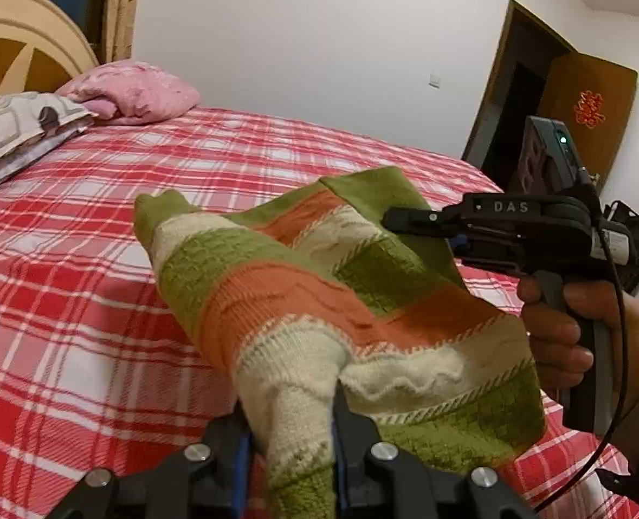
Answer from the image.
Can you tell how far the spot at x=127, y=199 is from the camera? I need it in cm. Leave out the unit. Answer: 41.4
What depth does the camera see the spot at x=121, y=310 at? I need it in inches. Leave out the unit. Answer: 9.8
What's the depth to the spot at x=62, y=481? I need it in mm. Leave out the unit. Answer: 122
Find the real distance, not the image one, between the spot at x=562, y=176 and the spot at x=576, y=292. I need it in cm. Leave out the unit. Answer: 6.8
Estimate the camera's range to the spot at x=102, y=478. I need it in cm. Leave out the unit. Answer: 5.3
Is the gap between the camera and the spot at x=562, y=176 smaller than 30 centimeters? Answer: yes
